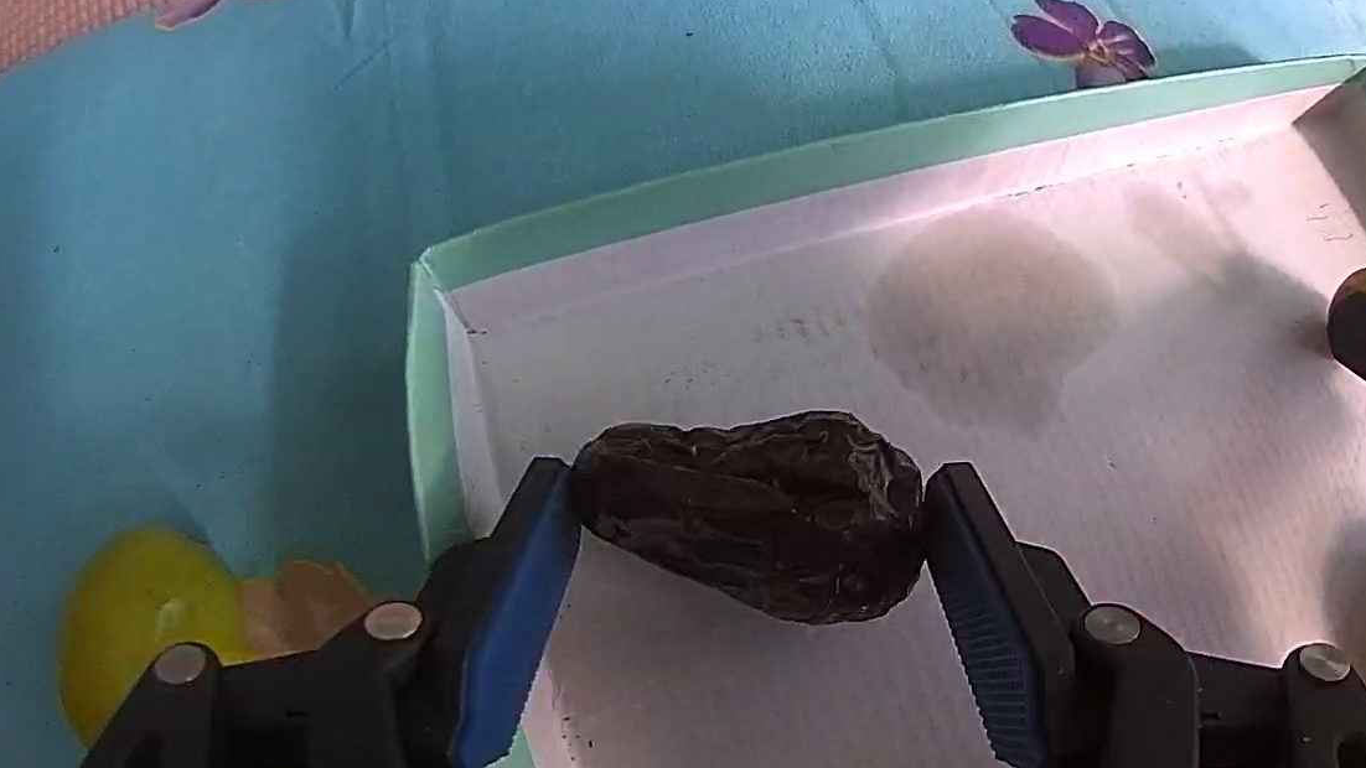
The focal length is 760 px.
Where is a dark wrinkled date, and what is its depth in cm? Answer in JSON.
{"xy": [795, 517], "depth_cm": 10.0}
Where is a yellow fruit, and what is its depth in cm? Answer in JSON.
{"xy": [148, 590], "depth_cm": 9.3}
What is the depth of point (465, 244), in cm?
12.2
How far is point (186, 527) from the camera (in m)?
0.12
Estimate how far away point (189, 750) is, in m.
0.05
